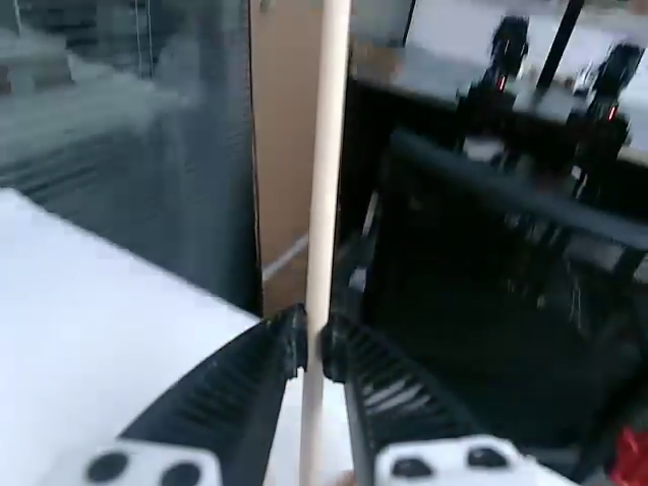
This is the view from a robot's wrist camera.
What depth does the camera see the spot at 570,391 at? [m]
The depth is 0.669 meters.
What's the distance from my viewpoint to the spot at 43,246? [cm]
About 53.6 centimeters from the camera.
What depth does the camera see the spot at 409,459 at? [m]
Looks like 0.076 meters.
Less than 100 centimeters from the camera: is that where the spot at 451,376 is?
Yes.
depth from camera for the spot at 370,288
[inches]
Roughly 29.4 inches.
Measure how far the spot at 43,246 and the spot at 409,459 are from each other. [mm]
572 millimeters or so.
